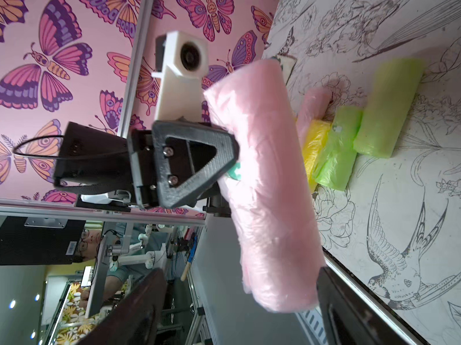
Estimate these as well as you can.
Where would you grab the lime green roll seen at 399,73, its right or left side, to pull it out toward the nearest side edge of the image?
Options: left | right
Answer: right
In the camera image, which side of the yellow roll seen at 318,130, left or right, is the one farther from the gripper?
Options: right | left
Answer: right
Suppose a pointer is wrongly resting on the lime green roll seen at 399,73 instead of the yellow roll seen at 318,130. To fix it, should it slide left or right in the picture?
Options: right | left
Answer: left
